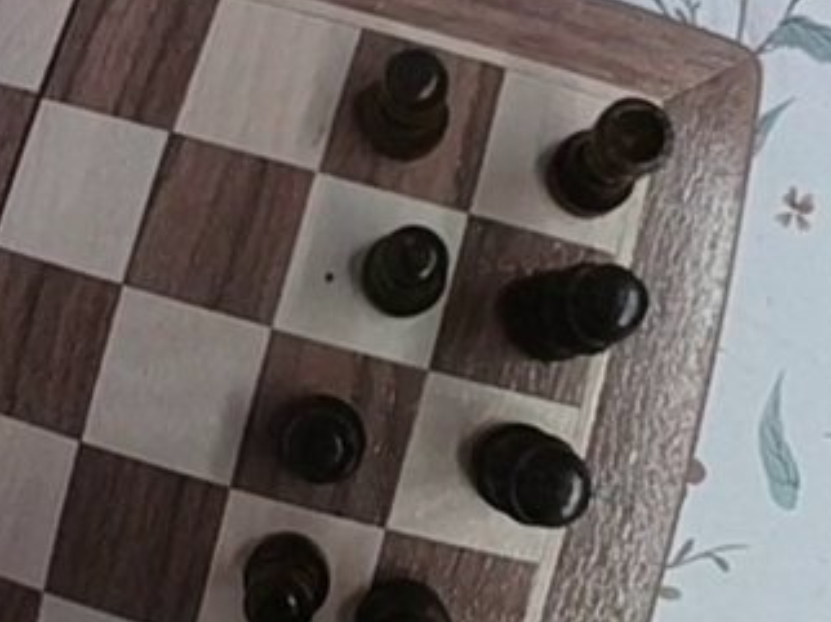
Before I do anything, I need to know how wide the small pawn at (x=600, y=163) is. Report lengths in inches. That'd be about 0.5 in.
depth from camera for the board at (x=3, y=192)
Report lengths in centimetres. Approximately 15.8 cm.
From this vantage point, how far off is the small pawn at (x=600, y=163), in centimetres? Its depth is about 14.5 cm.
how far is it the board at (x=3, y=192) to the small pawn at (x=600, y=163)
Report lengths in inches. Around 4.4 in.
